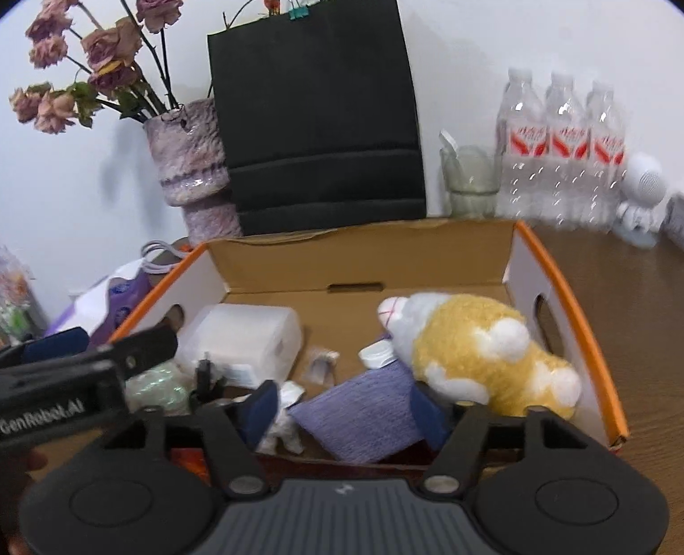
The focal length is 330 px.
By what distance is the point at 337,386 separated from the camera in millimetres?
222

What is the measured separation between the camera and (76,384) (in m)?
0.08

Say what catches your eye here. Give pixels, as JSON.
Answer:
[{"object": "brown bench", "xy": [647, 309]}]

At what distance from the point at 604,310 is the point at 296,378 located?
11.97 inches

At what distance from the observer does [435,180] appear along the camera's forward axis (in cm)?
47.1

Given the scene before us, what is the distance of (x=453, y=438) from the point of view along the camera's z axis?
7.0cm

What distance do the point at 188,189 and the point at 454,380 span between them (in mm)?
449

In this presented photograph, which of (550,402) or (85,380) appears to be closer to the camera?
(85,380)

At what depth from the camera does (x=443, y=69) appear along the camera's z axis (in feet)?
1.25

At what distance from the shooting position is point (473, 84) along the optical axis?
382mm

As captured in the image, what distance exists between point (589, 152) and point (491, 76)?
169 mm

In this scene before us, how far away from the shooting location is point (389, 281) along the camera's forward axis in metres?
0.34

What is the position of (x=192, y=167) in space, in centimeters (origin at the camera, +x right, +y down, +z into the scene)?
(-21.5, -16.3, 42.7)

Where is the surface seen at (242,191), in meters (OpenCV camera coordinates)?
(-0.136, -0.120, 0.433)

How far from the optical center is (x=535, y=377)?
135 millimetres

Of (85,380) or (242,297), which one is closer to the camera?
(85,380)

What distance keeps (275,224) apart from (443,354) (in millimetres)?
351

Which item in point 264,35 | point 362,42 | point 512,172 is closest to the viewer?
point 362,42
